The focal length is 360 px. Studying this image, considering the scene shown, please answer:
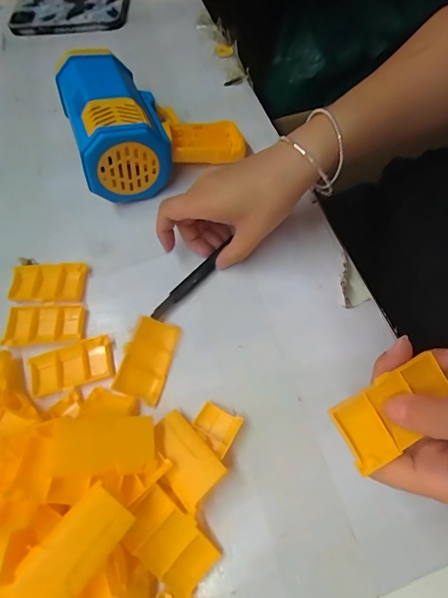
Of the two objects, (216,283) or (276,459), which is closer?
(276,459)

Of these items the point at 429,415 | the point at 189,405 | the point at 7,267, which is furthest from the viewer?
the point at 7,267

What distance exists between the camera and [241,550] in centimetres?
23.4

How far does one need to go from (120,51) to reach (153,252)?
0.33m

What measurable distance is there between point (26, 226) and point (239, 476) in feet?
1.03

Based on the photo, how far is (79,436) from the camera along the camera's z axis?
233 millimetres

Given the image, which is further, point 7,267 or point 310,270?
point 7,267

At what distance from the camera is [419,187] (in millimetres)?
382

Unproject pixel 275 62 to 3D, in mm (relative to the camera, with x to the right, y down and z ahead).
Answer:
(125, -571, 872)

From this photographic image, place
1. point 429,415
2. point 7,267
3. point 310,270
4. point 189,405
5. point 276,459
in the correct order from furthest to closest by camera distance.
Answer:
1. point 7,267
2. point 310,270
3. point 189,405
4. point 276,459
5. point 429,415

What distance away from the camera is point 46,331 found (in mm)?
314

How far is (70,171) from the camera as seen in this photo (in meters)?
0.41

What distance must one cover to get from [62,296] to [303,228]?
0.744ft

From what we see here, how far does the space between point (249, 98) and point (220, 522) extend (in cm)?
44.4

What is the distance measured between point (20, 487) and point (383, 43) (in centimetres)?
104.6

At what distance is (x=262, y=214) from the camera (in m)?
0.28

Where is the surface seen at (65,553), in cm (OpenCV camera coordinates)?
(-8.6, 13.8, 19.6)

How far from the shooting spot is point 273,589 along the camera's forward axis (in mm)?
223

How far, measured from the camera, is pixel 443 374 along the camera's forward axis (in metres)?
0.18

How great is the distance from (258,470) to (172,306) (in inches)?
5.85

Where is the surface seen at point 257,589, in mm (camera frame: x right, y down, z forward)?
(22, 185, 224)

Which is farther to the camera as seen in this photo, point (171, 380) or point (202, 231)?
point (202, 231)

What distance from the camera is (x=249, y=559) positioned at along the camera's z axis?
0.759 ft
